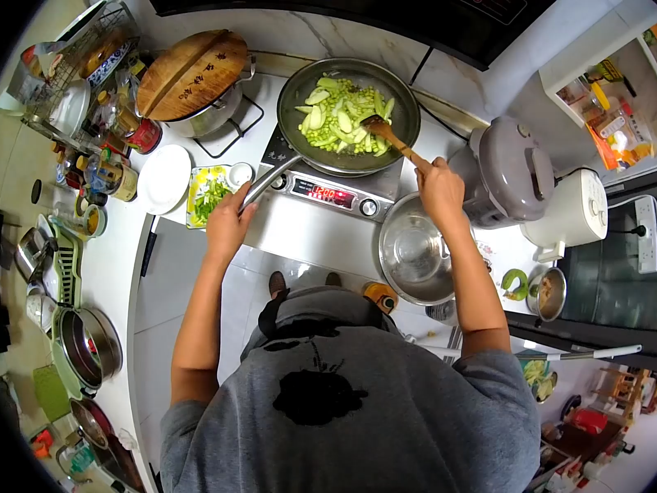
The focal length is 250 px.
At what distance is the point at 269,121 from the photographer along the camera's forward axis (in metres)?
0.640

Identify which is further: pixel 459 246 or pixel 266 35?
pixel 266 35

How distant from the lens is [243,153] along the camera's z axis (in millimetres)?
612

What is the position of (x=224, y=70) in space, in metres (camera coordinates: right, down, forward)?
(-0.252, -0.397, 0.441)

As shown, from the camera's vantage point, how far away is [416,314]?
1455mm

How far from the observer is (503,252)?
2.195 feet

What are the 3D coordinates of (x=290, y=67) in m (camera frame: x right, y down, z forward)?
(-0.138, -0.582, 0.671)

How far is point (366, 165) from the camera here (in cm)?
57.3

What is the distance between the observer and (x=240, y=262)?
1.426 meters

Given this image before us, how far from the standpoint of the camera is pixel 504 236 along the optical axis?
680 millimetres

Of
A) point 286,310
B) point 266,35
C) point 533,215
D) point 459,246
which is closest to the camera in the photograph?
point 459,246

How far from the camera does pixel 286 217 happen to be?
648 millimetres

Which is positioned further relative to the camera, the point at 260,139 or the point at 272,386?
the point at 260,139

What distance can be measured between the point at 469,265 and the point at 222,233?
1.342ft

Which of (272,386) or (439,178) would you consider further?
(439,178)

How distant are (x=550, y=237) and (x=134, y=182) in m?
1.359

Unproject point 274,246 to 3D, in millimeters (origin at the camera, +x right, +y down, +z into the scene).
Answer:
(-141, 0, 643)

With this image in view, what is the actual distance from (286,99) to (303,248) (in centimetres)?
37.3

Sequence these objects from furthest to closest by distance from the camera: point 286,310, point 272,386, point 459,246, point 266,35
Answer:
1. point 266,35
2. point 286,310
3. point 459,246
4. point 272,386

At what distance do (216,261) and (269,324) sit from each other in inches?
5.29

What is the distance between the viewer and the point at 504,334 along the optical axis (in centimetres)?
33.1

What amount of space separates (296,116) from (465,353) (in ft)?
2.048

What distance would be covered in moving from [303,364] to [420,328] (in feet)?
4.544
